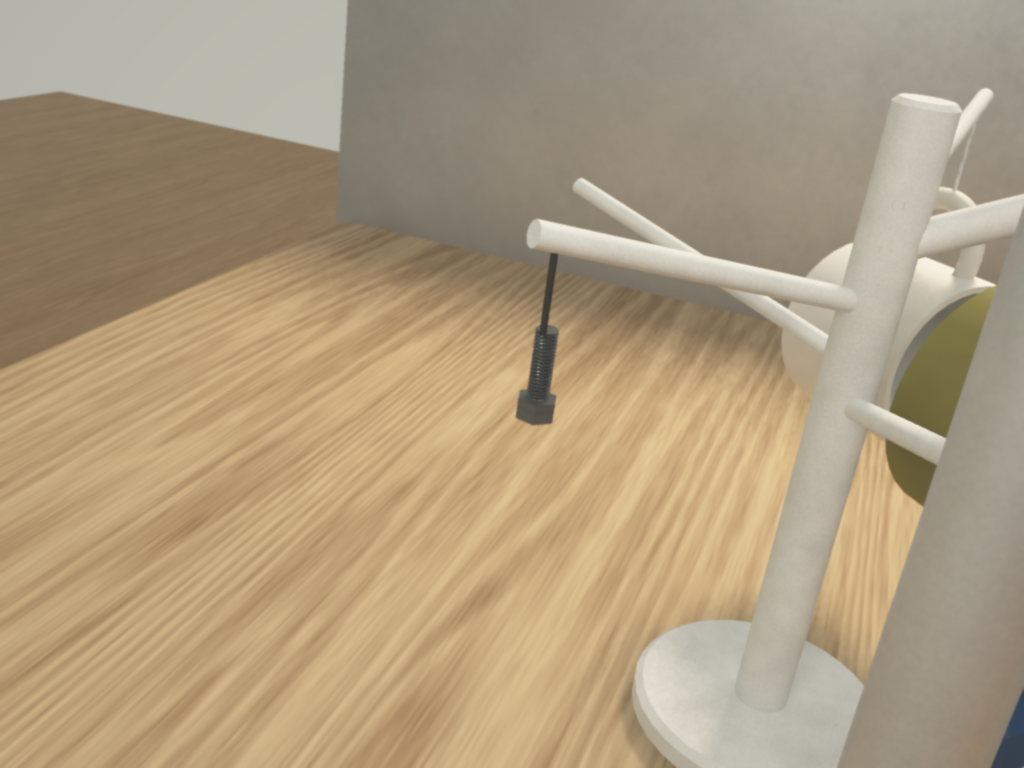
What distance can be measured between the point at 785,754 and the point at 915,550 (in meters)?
0.326

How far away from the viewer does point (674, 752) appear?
434mm

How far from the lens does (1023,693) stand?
29.5cm

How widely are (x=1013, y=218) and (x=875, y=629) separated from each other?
26.1 cm

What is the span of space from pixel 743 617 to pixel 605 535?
3.65 inches

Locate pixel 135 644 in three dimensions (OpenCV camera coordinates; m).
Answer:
(-0.167, 0.115, 0.466)

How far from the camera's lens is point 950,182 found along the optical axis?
870mm

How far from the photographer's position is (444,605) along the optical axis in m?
0.519

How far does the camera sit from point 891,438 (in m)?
0.359

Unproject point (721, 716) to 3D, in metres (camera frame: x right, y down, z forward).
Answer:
(0.090, 0.142, 0.450)

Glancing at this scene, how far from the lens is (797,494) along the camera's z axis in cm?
41.7

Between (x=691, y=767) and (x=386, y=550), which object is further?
(x=386, y=550)

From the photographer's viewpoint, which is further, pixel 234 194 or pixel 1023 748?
pixel 234 194

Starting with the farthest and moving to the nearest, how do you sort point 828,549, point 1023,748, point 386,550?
point 386,550 → point 828,549 → point 1023,748

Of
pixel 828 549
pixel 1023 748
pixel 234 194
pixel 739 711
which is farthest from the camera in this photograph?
pixel 234 194

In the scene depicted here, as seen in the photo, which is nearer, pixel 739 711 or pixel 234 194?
pixel 739 711

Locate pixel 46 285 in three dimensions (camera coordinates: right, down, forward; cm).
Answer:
(-136.0, -28.8, 307.3)

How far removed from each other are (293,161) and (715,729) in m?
4.594

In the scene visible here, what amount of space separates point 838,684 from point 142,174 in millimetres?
4240

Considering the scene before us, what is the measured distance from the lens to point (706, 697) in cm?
46.0

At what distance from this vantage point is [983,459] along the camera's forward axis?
129mm

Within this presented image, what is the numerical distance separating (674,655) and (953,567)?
36.4cm

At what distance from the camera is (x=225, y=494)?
1.924 ft
